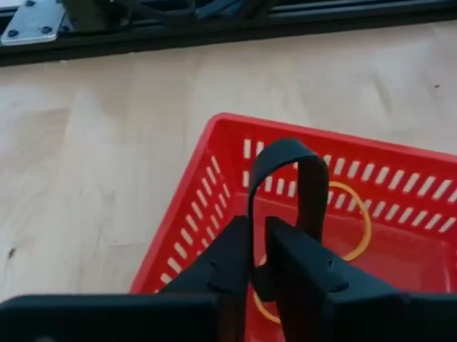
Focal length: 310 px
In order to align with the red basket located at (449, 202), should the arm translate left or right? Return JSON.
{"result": "right"}
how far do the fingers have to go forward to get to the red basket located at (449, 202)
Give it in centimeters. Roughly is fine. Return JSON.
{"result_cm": 4}
